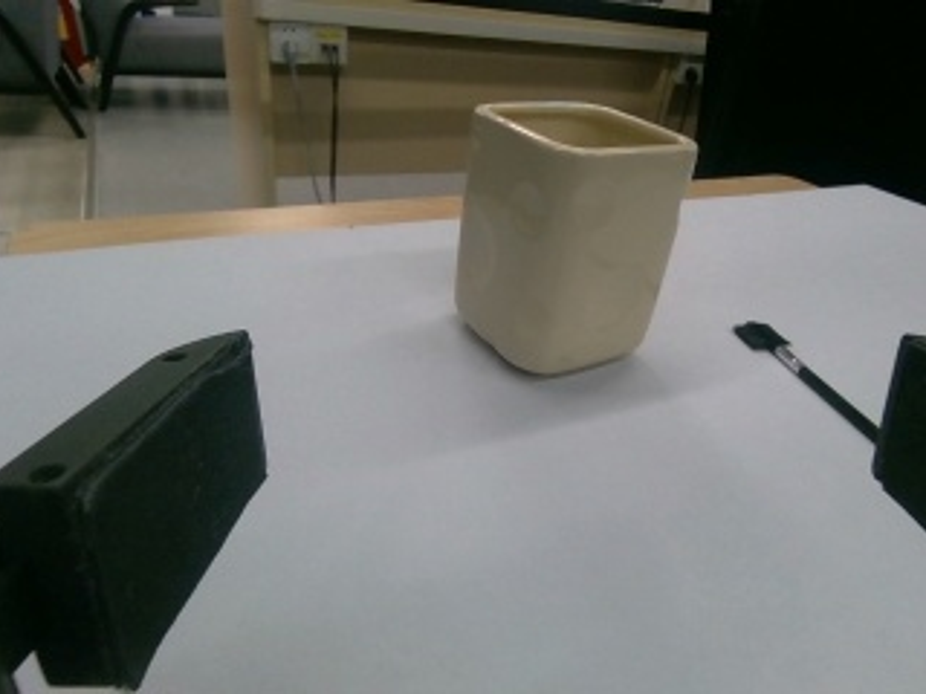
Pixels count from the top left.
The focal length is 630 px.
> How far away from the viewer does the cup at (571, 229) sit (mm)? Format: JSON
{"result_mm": 250}
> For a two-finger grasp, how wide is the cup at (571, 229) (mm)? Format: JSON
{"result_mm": 95}
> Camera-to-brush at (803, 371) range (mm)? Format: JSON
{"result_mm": 332}
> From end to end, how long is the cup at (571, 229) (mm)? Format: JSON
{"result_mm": 136}
